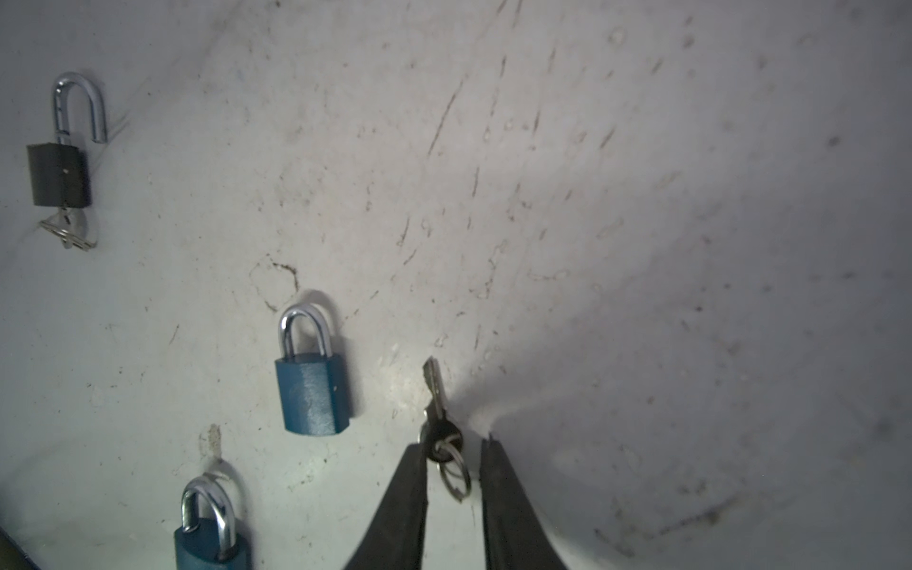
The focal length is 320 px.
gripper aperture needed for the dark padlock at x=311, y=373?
24 millimeters
